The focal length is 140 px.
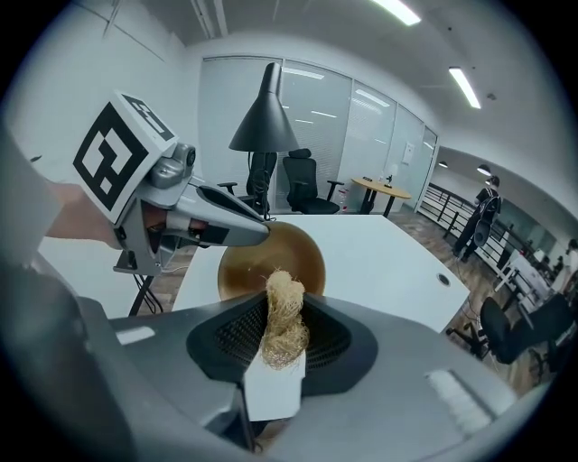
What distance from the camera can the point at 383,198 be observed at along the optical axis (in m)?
2.552

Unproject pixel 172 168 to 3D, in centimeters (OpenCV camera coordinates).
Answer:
(-9.1, -4.6, 8.5)

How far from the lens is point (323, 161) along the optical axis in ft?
6.419

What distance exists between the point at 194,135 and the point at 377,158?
9.679 ft

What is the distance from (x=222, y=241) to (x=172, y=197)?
57mm

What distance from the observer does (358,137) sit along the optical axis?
1.848 meters

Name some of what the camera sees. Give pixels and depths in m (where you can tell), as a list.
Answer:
- tan loofah scrubber [282,320]
- bowl [270,263]: 0.175 m

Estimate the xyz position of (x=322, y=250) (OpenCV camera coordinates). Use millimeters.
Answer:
(109, 74, 413)

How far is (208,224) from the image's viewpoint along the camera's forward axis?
0.328 feet

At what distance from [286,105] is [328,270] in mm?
2070

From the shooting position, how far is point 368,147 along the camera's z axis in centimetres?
195.9

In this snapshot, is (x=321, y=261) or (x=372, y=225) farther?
(x=372, y=225)

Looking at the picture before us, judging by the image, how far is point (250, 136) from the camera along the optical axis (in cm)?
19.4

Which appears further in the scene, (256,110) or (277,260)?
(256,110)

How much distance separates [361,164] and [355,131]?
1.902ft

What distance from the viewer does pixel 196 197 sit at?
105 mm

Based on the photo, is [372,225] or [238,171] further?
[238,171]

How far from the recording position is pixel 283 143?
0.662ft
